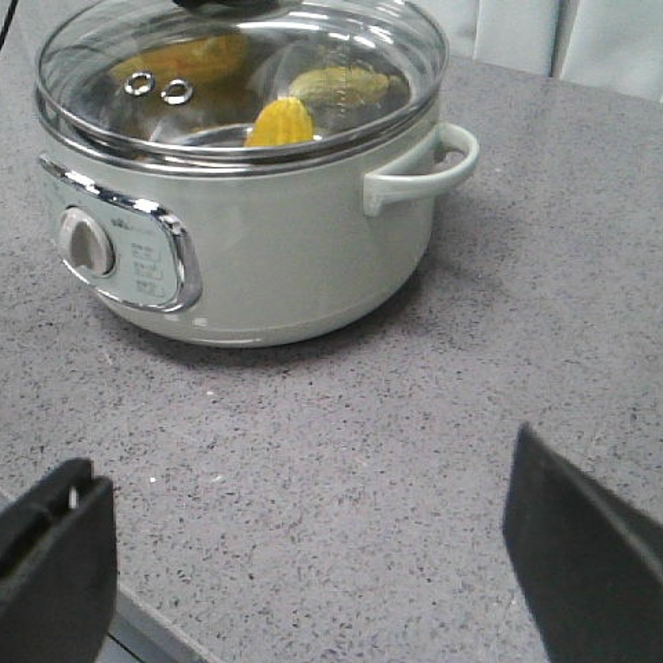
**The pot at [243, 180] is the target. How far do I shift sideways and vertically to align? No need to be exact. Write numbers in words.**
left three centimetres and up two centimetres

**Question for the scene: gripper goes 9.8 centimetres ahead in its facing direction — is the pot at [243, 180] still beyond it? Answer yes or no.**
yes

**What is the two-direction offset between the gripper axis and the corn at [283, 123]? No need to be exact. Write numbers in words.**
left one centimetre and up three centimetres

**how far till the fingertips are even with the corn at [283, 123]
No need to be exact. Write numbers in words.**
thirty-seven centimetres

